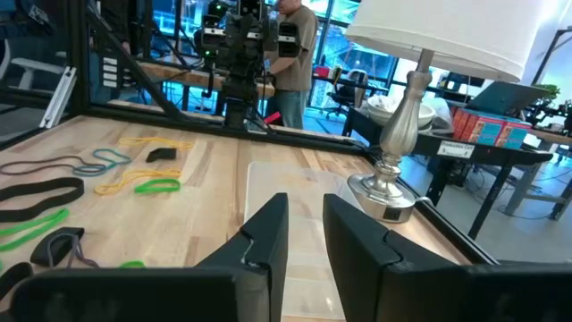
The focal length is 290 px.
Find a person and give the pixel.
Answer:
(307, 41)

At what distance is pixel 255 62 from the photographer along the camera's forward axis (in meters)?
0.586

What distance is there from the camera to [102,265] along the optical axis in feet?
0.959

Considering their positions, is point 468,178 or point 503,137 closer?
point 503,137

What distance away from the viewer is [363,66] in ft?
15.584

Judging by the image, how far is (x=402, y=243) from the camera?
67mm

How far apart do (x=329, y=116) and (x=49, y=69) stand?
374.2 cm

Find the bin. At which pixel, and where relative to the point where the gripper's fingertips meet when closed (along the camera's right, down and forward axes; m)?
(268,174), offset (-0.042, 0.011, 0.469)

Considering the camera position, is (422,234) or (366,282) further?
(422,234)

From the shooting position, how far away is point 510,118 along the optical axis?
144.4 centimetres

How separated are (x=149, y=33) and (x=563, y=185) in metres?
4.311

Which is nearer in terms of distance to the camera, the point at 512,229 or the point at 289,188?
the point at 289,188

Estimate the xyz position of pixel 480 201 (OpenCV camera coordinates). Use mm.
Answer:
(1849, 395, 2725)

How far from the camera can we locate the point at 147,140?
61.6 cm

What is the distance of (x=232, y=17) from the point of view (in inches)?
21.10

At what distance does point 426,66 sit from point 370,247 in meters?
0.463

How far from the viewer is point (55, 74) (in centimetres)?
199.9

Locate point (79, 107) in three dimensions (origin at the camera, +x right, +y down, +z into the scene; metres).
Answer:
(-0.471, -0.120, 0.665)

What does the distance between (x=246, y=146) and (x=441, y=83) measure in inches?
131.44
